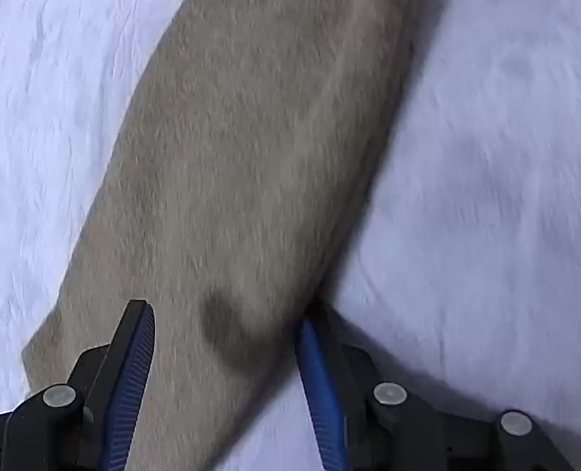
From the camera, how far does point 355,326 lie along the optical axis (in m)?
0.114

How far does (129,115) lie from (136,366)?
11.3cm

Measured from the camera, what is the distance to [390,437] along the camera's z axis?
0.225 feet

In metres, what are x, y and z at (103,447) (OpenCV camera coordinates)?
(-0.030, 0.037, 0.064)

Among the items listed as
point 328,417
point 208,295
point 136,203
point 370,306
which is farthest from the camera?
point 136,203

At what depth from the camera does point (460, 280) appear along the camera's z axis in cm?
9.8

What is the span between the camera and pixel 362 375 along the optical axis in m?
0.085

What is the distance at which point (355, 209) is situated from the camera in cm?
11.6

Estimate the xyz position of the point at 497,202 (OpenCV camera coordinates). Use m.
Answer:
(0.048, -0.007, 0.092)

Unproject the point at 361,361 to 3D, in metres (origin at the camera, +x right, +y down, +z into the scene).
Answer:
(0.016, 0.027, 0.090)

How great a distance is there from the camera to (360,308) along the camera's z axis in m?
0.114

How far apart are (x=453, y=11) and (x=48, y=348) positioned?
253 millimetres

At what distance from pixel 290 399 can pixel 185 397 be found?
0.135ft

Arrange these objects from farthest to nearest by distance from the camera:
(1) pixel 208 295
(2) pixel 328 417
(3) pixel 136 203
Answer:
(3) pixel 136 203, (1) pixel 208 295, (2) pixel 328 417

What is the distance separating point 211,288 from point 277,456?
2.36 inches

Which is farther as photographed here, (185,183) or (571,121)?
(185,183)

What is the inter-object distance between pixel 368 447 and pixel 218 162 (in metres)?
0.102

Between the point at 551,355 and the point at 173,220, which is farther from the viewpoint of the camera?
the point at 173,220

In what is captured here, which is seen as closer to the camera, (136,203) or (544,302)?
(544,302)

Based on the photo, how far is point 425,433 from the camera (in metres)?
0.068

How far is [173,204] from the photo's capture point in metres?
0.151

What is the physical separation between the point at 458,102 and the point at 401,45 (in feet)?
0.069

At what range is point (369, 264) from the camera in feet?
0.373
